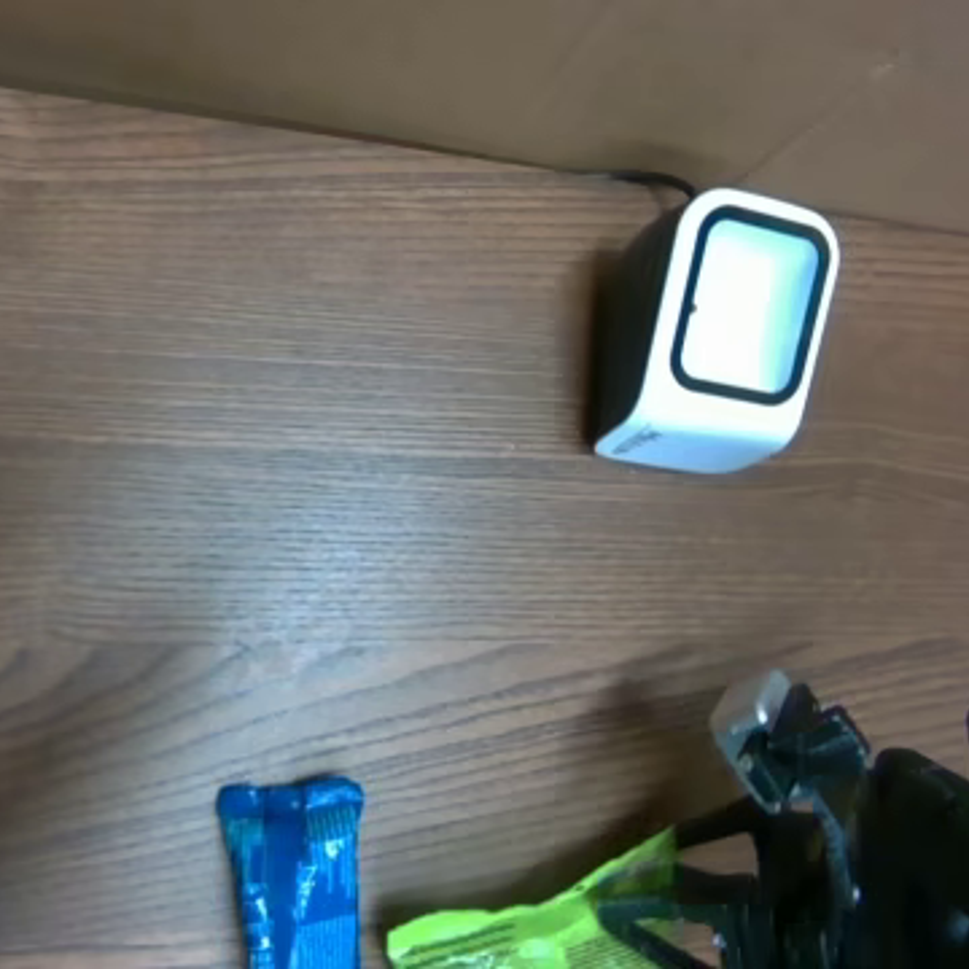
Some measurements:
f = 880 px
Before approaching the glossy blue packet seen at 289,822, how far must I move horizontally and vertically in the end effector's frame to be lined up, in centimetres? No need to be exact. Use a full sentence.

To center the glossy blue packet seen at 289,822 on the tool axis, the gripper moves 4 cm left and 22 cm down.

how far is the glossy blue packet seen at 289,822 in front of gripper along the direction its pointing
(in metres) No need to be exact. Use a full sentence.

The approach depth from the fingertips to the glossy blue packet seen at 289,822 is about 0.20 m.

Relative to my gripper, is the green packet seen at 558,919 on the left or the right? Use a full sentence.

From the hand's current position, the green packet seen at 558,919 is to the right.

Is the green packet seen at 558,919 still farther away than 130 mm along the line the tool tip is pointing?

yes

